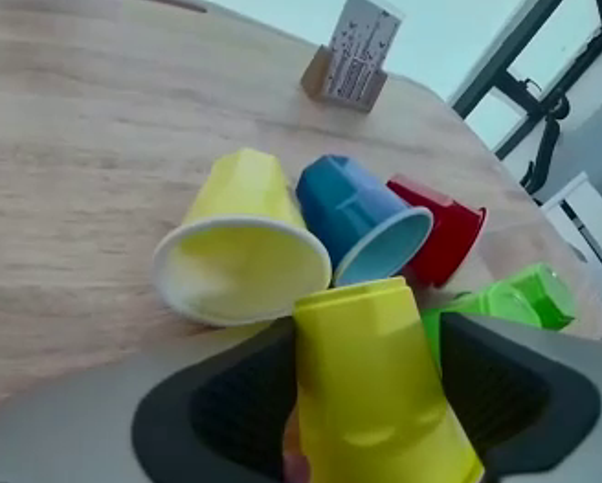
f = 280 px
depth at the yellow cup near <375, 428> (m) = 0.083
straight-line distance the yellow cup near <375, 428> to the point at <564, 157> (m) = 2.497
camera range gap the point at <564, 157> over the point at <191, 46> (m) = 1.188
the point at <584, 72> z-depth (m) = 1.018
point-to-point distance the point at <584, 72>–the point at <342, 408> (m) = 2.372
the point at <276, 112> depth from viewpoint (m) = 0.264
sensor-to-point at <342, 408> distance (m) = 0.088
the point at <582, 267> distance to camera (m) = 0.388
